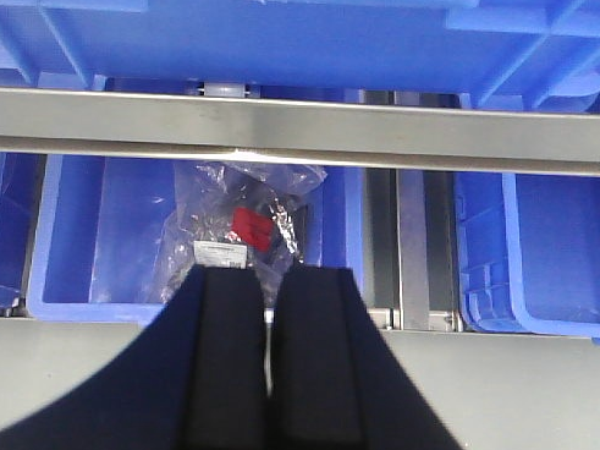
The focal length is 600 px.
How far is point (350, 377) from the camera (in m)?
0.085
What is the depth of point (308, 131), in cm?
29.6
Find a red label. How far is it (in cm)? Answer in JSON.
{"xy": [252, 226], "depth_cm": 78.4}
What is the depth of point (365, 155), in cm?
34.8
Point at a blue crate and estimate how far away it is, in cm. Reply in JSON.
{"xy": [391, 28], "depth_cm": 24.3}
